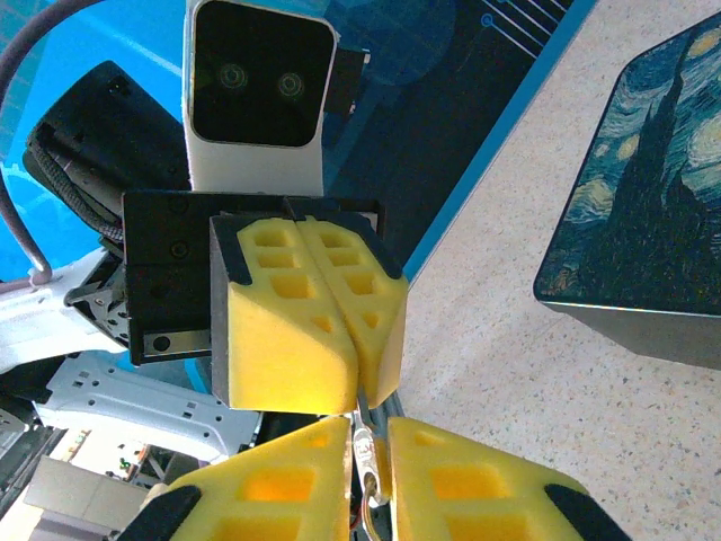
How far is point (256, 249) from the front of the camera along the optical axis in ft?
0.399

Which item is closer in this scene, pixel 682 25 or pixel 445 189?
pixel 682 25

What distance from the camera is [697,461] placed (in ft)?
0.737

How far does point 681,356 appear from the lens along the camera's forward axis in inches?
9.53

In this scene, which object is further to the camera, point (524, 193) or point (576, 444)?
point (524, 193)

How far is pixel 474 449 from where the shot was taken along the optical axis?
0.074 meters

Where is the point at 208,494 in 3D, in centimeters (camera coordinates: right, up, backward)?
(-2.2, -3.1, -6.1)

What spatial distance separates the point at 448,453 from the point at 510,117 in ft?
2.195

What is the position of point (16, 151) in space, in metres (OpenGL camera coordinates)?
(-0.496, 0.177, -0.626)

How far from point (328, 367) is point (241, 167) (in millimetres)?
88

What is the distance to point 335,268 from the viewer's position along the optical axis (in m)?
0.123

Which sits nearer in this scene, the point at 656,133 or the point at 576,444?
the point at 656,133

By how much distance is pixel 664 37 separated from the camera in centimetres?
40.7

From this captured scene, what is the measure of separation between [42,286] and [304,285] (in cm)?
28.7

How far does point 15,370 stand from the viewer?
38.7cm

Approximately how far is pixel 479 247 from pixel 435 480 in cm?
48.8

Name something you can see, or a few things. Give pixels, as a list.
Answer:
- key (365, 452)

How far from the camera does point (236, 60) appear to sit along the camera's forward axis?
5.24 inches
